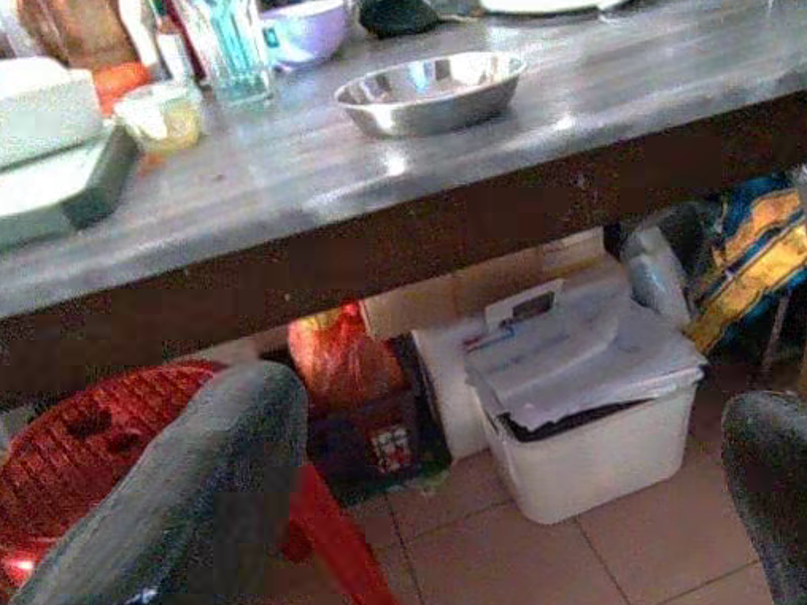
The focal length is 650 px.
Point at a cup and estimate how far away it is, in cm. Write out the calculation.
Pixel: (218, 15)
Edges: (194, 46), (261, 32)
Size in the image = sqrt((261 - 194)**2 + (46 - 32)**2) = 68 px
Real size ~ 6.7 cm
Depth = focal length * real size / size in the image = 650 * 6.7 / 68 = 64.0 cm
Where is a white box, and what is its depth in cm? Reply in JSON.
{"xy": [613, 456], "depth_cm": 100.7}
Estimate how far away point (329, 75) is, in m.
0.75
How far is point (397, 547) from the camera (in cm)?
107.4
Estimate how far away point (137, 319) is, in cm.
42.5
